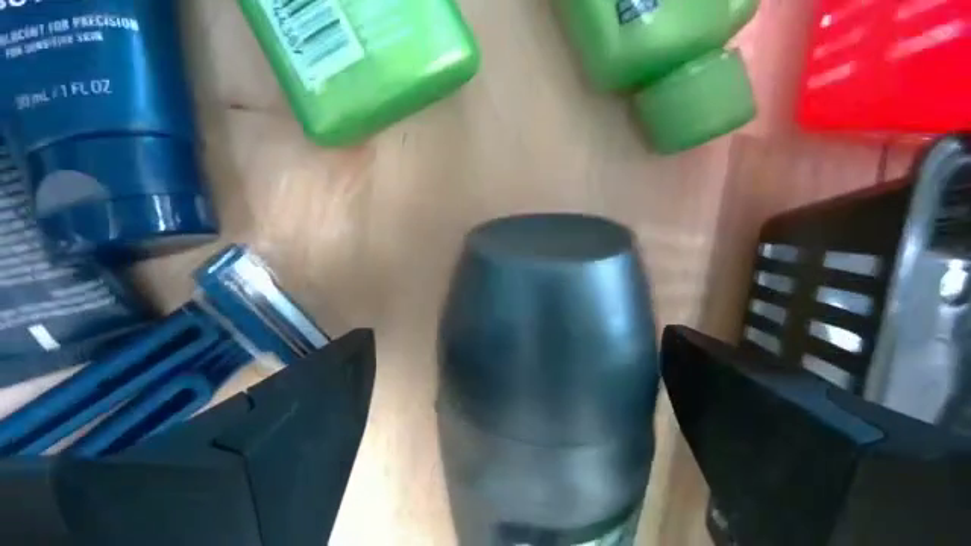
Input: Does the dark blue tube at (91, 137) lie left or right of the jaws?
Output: The dark blue tube at (91, 137)? left.
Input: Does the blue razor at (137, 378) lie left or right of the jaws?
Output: The blue razor at (137, 378)? left.
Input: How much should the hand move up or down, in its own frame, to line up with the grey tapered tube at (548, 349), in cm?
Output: Roughly 1.7 cm up.
